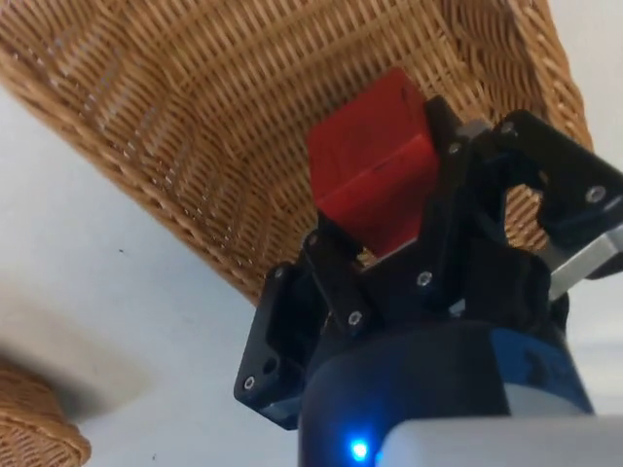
- sensor-to-pixel (84, 429) distance: 55.9 cm
- pixel (1, 53) depth value: 22.8 cm
- pixel (84, 429) distance from pixel (18, 447): 6.3 cm
- relative depth pixel (118, 438) wrt pixel (91, 339): 11.9 cm
- depth excess of pixel (18, 447) over pixel (565, 101): 23.9 cm
